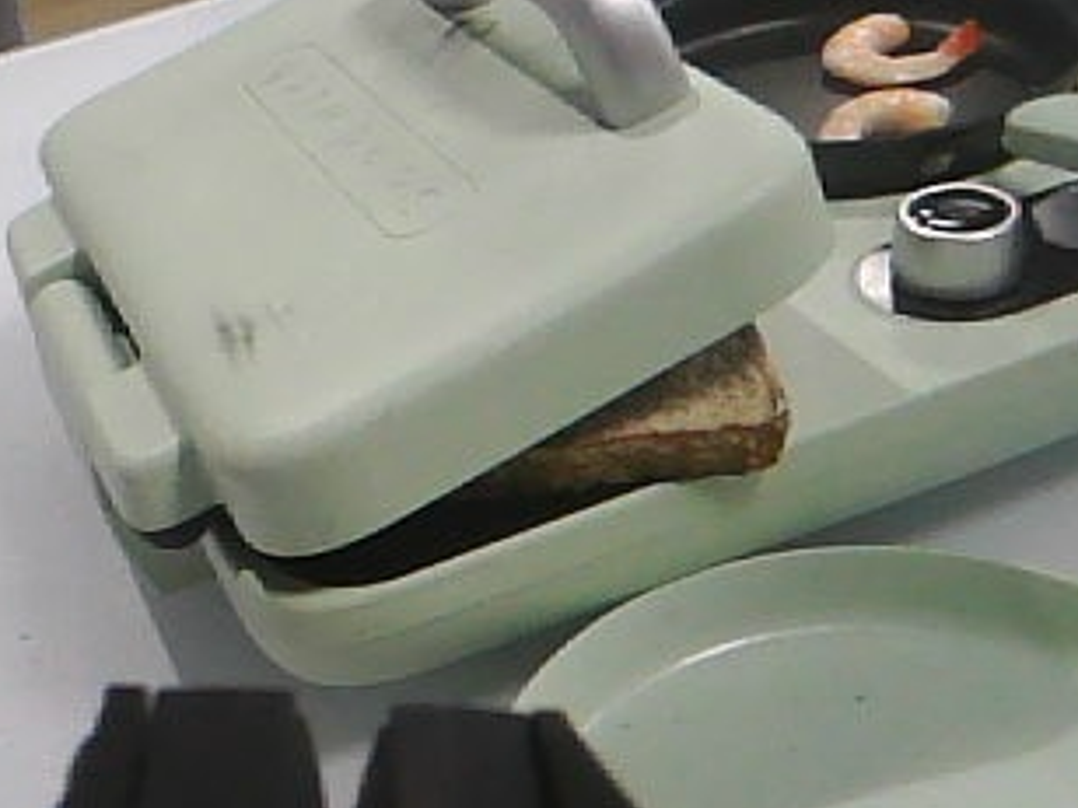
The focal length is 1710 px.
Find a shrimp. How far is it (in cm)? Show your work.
Location: (890, 113)
Edge pixels: (831, 113), (950, 113)
Span in pixels = 950 − 831 = 119 px
Actual span ≈ 3.6 cm
Distance from the camera = focal length × actual span / span in pixels = 1710 × 3.6 / 119 = 51.7 cm
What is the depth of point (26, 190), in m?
0.764
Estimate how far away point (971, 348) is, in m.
0.448
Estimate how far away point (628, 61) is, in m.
0.423
